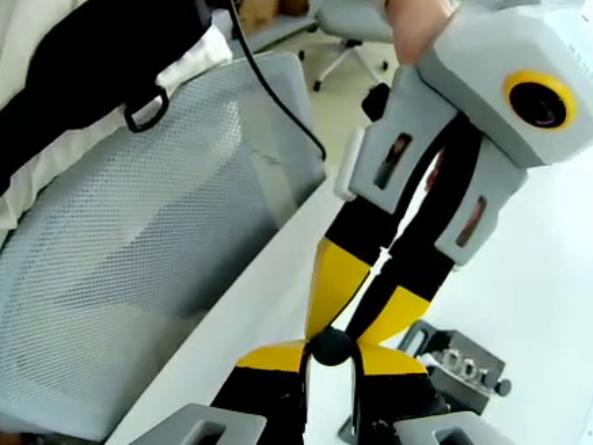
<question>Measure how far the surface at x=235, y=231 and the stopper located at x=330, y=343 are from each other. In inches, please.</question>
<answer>roughly 8.2 inches</answer>
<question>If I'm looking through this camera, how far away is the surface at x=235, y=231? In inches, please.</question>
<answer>roughly 12.0 inches</answer>
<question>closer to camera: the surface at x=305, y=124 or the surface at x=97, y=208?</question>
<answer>the surface at x=97, y=208</answer>
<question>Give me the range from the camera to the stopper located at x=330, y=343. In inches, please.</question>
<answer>roughly 4.7 inches</answer>
